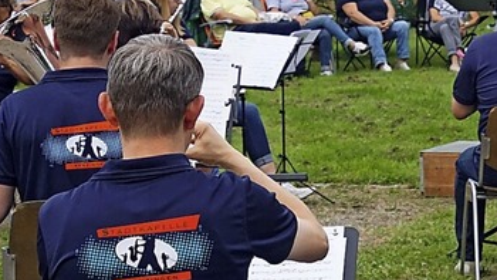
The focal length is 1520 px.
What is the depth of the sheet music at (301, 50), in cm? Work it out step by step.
Edges: (304, 29), (295, 73)
Physical span ≈ 30.7 cm
Span in pixels = sqrt((304 - 295)^2 + (73 - 29)^2) = 45 px
Depth = focal length * physical span / span in pixels = 1520 * 30.7 / 45 = 1037.0 cm
